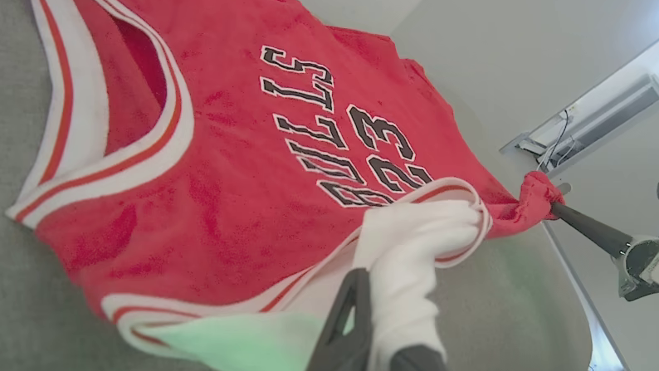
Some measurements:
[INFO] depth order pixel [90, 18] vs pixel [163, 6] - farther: pixel [163, 6]
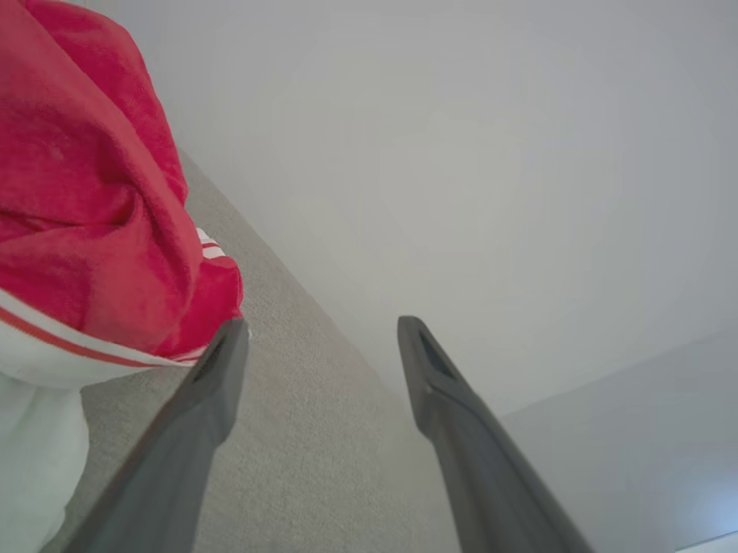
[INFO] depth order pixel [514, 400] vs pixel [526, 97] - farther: pixel [514, 400]
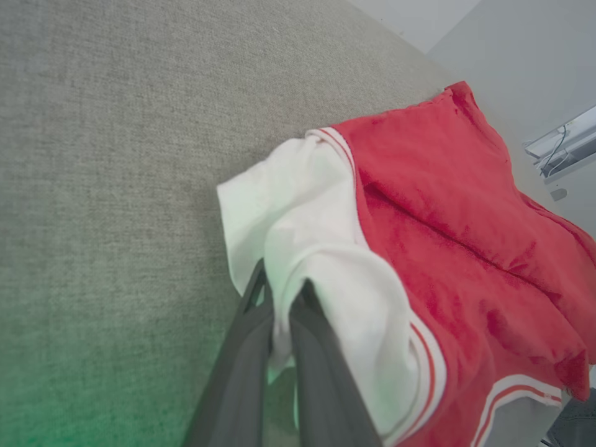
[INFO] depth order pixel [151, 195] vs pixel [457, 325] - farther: pixel [457, 325]
